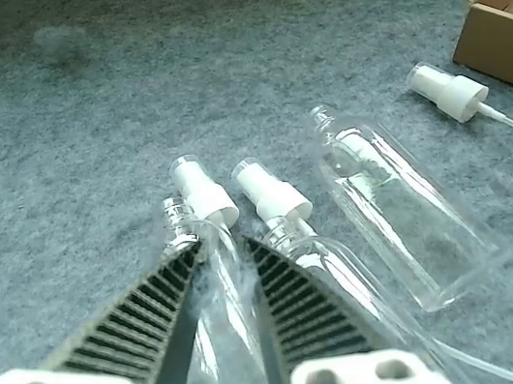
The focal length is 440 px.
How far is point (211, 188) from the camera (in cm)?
21.9
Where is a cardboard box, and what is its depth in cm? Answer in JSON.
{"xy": [501, 39], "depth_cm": 25.8}
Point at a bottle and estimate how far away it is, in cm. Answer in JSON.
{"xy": [435, 245], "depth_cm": 21.0}
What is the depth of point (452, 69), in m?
0.287
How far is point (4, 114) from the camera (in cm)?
29.3
